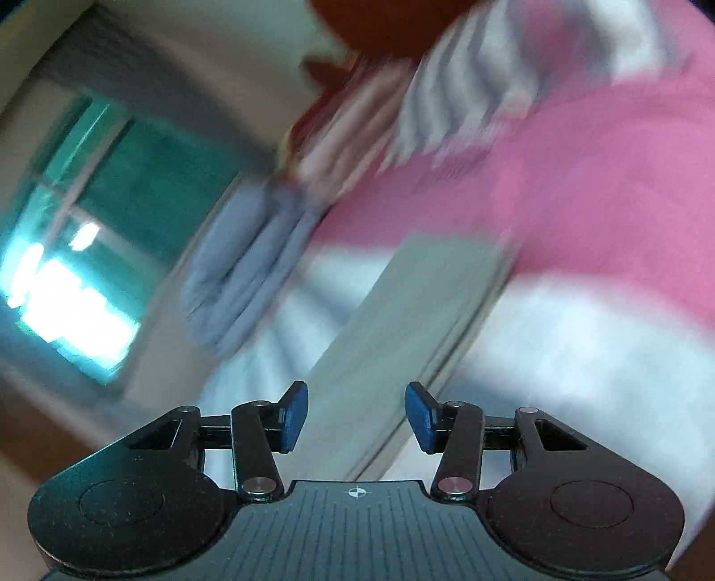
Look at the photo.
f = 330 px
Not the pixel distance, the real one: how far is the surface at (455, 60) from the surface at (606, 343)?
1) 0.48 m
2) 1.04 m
1)
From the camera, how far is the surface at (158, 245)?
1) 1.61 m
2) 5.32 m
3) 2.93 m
1)
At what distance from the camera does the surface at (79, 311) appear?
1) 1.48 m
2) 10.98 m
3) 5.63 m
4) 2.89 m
1)
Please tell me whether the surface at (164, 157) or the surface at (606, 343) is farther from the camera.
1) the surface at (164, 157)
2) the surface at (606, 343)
1)
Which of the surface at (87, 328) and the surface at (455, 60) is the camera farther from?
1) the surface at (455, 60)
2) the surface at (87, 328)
2)
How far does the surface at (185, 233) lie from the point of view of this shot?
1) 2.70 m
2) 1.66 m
2)
